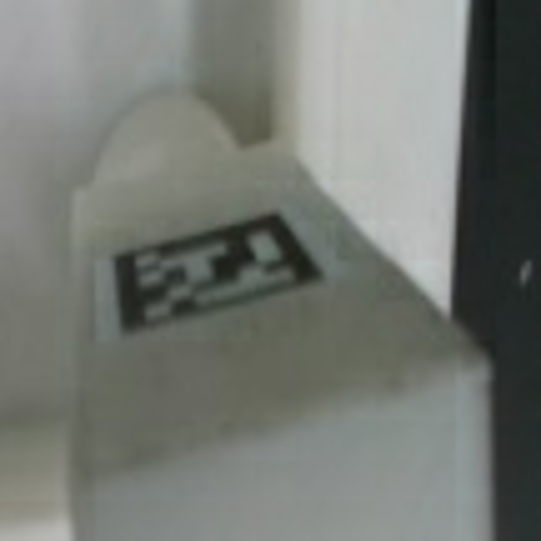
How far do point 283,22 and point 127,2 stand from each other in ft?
0.093

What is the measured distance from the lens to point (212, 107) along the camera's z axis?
0.488 feet

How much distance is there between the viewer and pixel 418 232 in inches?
5.18

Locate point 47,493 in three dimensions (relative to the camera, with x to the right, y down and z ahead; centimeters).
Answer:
(-3.9, 2.2, 13.6)

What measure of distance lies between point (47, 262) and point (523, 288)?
0.098 meters

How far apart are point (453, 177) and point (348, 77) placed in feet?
0.067

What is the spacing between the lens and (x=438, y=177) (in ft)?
0.428

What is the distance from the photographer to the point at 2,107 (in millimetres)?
141

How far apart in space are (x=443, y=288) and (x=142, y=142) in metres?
0.055

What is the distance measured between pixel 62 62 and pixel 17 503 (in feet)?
0.148

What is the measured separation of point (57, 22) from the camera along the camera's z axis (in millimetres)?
141

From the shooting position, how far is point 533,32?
16.1 centimetres

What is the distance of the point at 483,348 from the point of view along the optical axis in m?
0.170

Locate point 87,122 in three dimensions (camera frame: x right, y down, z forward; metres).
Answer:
(-0.034, -0.015, 0.145)

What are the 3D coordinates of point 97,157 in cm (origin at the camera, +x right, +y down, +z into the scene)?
(-3.2, -1.2, 14.6)

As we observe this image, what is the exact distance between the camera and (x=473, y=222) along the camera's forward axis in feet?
0.542

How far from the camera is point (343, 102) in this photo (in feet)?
0.412

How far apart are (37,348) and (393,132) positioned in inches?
2.78
